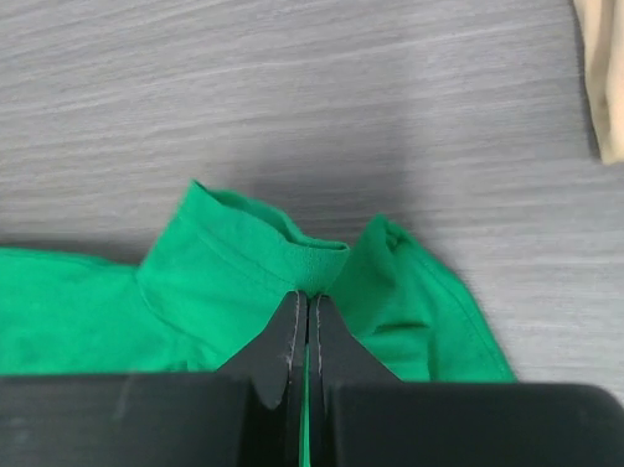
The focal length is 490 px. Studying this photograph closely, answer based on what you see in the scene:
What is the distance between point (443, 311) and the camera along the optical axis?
0.269m

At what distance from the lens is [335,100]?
0.294 m

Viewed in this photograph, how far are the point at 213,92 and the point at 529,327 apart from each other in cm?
24.1

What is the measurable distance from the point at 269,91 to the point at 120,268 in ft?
0.517

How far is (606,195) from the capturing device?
0.814 ft

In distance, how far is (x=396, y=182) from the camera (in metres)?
0.284

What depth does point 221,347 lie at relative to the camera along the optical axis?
0.857 ft

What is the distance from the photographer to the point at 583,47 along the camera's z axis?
0.248 m

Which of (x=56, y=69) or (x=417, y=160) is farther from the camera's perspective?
(x=56, y=69)

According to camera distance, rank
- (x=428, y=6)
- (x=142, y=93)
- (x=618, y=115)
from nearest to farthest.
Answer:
(x=618, y=115), (x=428, y=6), (x=142, y=93)

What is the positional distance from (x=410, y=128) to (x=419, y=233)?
6.1cm

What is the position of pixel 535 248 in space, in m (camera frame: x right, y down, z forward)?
(0.121, 0.008, 0.261)

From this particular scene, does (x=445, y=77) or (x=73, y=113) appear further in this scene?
(x=73, y=113)

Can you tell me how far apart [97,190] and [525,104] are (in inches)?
11.49

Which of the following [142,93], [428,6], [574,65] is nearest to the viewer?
[574,65]

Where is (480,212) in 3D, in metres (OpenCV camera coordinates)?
(0.094, -0.012, 0.269)

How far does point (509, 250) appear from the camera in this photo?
26.5 centimetres

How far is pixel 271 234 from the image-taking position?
0.217m

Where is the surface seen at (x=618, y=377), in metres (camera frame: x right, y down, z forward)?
(0.162, 0.076, 0.250)

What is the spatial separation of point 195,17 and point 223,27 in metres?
0.023

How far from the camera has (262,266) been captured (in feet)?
0.751

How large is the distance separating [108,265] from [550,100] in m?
0.297

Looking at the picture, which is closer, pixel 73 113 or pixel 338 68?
pixel 338 68
